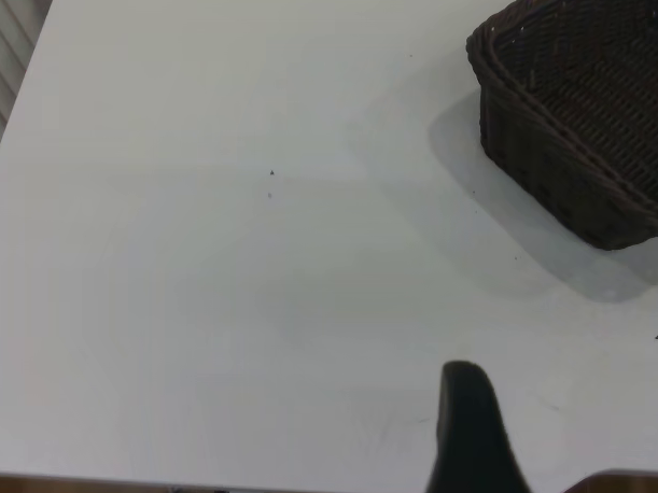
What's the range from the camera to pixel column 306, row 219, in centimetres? 48.9
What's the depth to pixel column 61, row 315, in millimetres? 454
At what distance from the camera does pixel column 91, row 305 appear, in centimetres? 45.7
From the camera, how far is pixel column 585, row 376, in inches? 16.9
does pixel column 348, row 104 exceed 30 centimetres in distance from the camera Yes
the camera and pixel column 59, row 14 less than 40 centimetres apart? No
